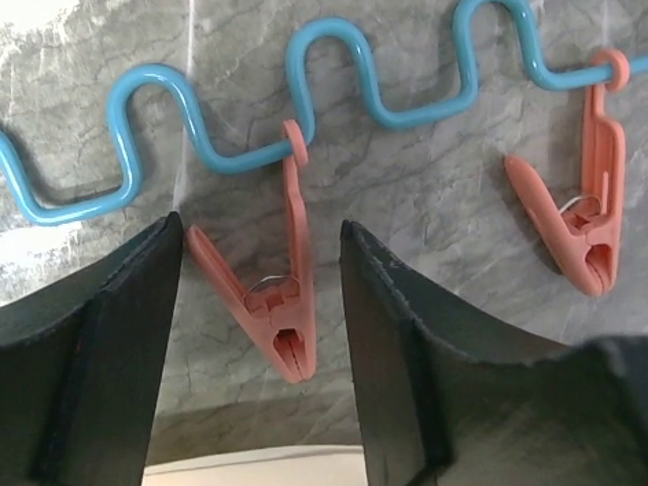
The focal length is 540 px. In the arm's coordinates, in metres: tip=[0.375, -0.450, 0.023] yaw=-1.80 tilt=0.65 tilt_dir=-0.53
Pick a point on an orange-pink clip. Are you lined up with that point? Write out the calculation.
Orange-pink clip: pixel (275, 313)
Where the gripper would land, going straight down: (254, 219)
Offset right in the image ≈ 0.004 m
Offset up in the image ≈ -0.024 m
Image right, in the arm's axes = (cos(yaw), sin(yaw)) = (cos(-1.80), sin(-1.80)) = (-0.227, -0.974)
Image up, in the arm's axes = (-sin(yaw), cos(yaw)) = (0.974, -0.227)
Move = offset right × image right + offset up × image up = 0.004 × (-0.227, -0.974) + (-0.024) × (0.974, -0.227) = (-0.024, 0.002) m
Goal = tip + move = (0.375, -0.450) + (-0.024, 0.002) = (0.351, -0.448) m
Distance to move = √((-0.024)² + 0.002²) = 0.024 m
Lined up (within 0.02 m)? 0.024 ≥ 0.02, so no
